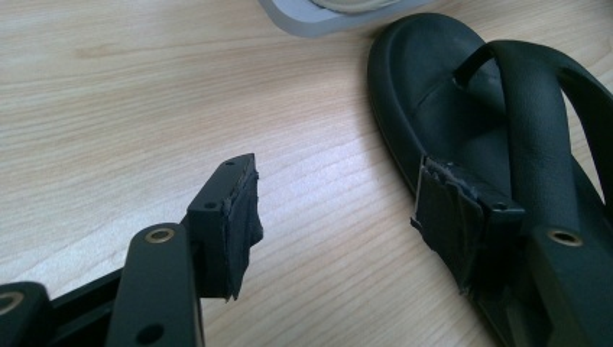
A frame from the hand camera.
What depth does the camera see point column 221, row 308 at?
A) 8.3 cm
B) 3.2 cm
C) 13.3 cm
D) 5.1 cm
C)

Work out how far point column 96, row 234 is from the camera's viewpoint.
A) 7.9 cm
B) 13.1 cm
B)

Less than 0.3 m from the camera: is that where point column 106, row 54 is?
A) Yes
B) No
A)

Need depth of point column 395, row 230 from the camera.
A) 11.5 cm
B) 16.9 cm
B)

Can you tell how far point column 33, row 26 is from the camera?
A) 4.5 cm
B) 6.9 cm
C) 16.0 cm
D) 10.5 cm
C)

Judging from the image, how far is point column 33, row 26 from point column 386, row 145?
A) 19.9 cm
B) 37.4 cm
A)

